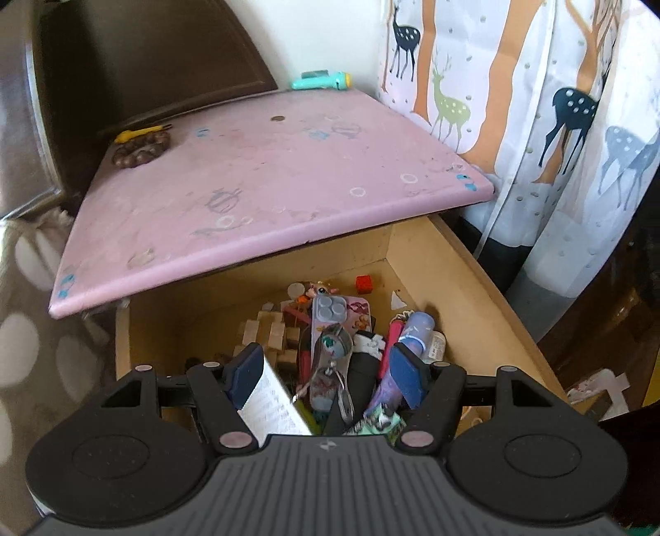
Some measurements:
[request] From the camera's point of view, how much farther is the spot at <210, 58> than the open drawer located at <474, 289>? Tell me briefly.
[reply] 9.8 cm more distance.
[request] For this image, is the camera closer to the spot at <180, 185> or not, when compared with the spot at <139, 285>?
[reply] No.
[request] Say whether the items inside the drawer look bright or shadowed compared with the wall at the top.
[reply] Shadowed
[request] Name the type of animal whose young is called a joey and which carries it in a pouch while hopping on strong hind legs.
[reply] Kangaroo
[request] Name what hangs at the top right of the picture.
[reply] A patterned curtain
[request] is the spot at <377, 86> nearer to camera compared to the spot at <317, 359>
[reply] No.
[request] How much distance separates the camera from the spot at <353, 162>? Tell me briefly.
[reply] About 31.8 cm from the camera.
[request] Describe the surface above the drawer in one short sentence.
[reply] It is a pink tabletop with faint printed designs and a few marks.
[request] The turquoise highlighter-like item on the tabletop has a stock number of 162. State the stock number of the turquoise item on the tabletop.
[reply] 162
